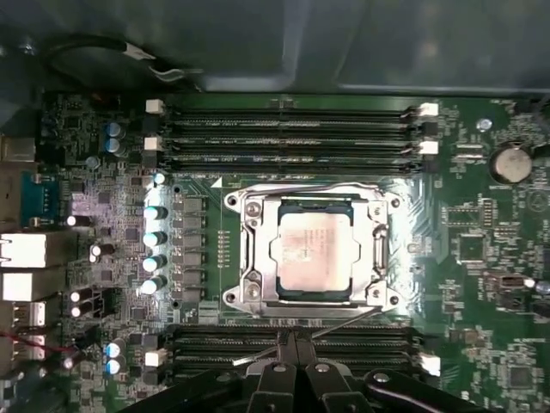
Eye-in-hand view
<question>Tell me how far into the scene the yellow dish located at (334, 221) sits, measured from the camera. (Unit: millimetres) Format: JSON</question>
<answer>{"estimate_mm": null}</answer>
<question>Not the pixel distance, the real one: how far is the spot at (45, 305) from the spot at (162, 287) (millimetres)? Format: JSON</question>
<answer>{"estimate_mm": 62}</answer>
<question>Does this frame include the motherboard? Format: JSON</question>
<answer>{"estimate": true}</answer>
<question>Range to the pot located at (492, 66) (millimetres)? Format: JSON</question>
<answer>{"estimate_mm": null}</answer>
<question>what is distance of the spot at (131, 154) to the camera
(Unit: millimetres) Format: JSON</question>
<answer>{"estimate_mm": 200}</answer>
